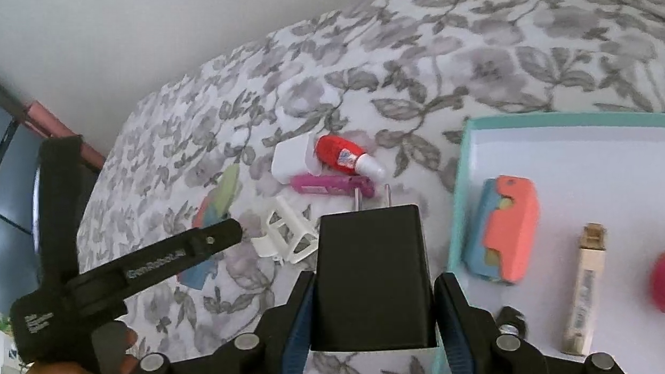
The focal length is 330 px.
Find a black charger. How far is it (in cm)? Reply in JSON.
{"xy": [374, 290], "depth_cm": 10.5}
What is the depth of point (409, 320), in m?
0.10
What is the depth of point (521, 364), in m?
0.07
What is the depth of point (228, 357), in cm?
6.8
